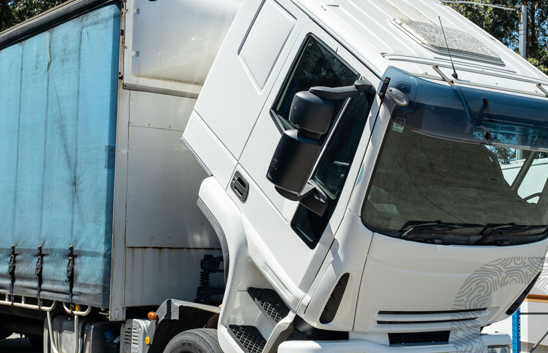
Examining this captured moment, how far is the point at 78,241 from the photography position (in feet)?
23.0

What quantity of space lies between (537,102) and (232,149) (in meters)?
2.18

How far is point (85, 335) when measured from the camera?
7.07 meters

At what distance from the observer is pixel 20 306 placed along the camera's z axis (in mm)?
7927

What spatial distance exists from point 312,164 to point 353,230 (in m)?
0.51

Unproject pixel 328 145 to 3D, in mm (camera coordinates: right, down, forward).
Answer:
(357, -205, 5076)

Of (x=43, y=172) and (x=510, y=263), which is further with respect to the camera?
(x=43, y=172)

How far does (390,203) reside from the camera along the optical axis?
202 inches

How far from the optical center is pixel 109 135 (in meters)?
6.69

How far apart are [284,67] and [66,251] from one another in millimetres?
2993

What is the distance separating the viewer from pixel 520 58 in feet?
20.5

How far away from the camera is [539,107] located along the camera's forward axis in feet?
17.2

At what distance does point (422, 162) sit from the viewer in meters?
5.14

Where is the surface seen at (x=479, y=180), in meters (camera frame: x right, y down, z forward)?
(1.40, 0.03, 5.36)

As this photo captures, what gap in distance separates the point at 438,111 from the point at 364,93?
1.57ft

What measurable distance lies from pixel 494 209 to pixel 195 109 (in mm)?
2490

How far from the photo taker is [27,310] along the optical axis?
8367mm

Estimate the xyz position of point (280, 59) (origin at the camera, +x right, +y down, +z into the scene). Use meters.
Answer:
(0.04, -0.85, 5.62)

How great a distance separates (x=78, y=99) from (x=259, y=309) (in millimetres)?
2829

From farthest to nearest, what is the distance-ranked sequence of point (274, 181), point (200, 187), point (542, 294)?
point (542, 294)
point (200, 187)
point (274, 181)

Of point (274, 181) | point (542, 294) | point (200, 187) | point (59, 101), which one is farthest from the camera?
point (542, 294)

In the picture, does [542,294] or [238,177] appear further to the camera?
[542,294]

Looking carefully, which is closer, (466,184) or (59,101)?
(466,184)
